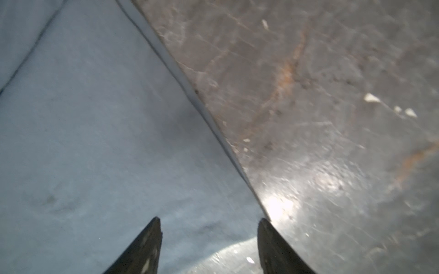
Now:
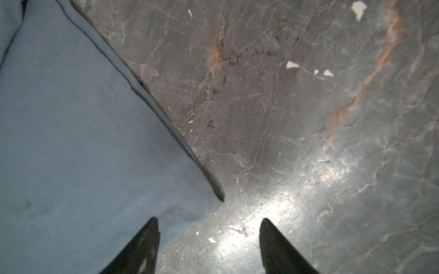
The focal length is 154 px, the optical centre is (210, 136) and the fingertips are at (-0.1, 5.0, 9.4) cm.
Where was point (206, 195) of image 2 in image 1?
[255, 217]
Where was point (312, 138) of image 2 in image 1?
[378, 176]
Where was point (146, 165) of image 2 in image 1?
[190, 178]
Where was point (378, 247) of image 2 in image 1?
out of view
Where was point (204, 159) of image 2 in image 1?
[256, 180]
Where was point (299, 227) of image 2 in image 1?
[347, 260]
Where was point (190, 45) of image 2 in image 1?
[260, 59]
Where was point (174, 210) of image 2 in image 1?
[215, 227]
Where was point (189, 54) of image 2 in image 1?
[256, 69]
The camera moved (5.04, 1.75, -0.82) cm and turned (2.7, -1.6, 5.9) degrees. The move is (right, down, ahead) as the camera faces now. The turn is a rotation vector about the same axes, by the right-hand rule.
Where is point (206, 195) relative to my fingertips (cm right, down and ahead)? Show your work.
In image 1: (255, 217)
Lens distortion: small
Without the rotation = (255, 217) rotated by (-2.7, 1.6, -5.9) degrees = (270, 222)
Disparity in x = 270 − 206 = 64 px
Pixels from centre = 270 − 210 = 60 px
Depth = (focal length × move right − pixels from centre × move ahead) / disparity = (154 × 5.04 − 60 × (-0.82)) / 64 = (776.16 − (-49.2)) / 64 = 825.36 / 64 = 12.9 cm
Right of the camera ≈ -0.3 cm
Down from the camera ≈ 4.6 cm
Offset = (right, down, depth) − fingertips = (-0.3, 4.6, 12.9) − (-0.1, 5.0, 9.4) = (-0.2, -0.4, 3.5) cm
Would closing now pinch that exact spot? no
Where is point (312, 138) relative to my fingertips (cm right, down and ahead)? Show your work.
In image 1: (378, 176)
Lens distortion: small
Without the rotation = (378, 176) rotated by (-2.7, 1.6, -5.9) degrees = (393, 167)
Disparity in x = 393 − 312 = 81 px
Pixels from centre = 393 − 210 = 183 px
Depth = (focal length × move right − pixels from centre × move ahead) / disparity = (154 × 5.04 − 183 × (-0.82)) / 81 = (776.16 − (-150.06)) / 81 = 926.22 / 81 = 11.4 cm
Right of the camera = (x − centre x) × depth / focal length = (312 − 210) × 11.4 / 154 = 7.6 cm
Down from the camera = (y − centre y) × depth / focal length = (138 − 136) × 11.4 / 154 = 0.1 cm
Offset = (right, down, depth) − fingertips = (7.6, 0.1, 11.4) − (-0.1, 5.0, 9.4) = (7.7, -4.9, 2.0) cm
Would closing now pinch that exact spot? no
